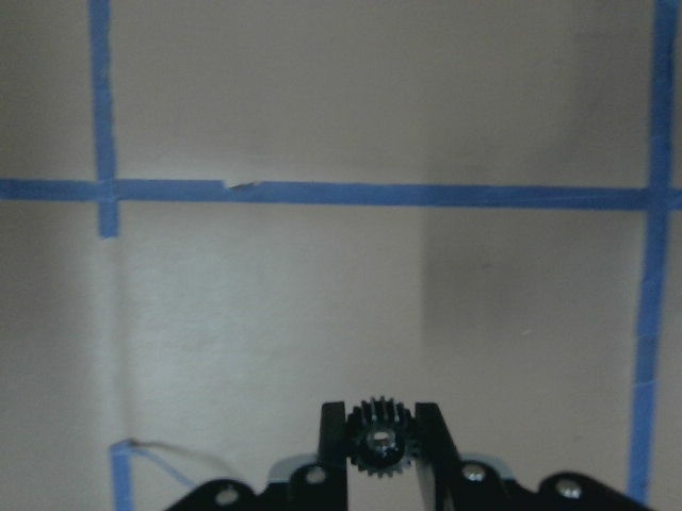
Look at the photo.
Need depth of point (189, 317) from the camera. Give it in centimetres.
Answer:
23.6 centimetres
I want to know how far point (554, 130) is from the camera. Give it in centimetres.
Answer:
21.7 centimetres
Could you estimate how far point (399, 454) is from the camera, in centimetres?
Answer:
14.7 centimetres
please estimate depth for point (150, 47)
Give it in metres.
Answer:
0.222 metres
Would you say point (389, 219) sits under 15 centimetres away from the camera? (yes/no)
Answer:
no
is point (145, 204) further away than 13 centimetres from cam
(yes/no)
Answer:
yes
